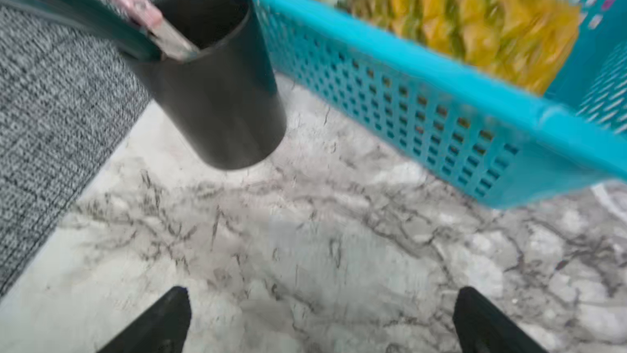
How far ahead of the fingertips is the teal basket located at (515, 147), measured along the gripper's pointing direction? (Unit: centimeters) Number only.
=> 4.1
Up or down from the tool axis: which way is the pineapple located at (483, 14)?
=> up
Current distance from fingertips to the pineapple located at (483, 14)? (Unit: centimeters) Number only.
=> 14.1
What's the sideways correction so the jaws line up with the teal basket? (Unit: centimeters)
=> right by 8.6
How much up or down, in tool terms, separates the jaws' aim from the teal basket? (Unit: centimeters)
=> up by 3.4
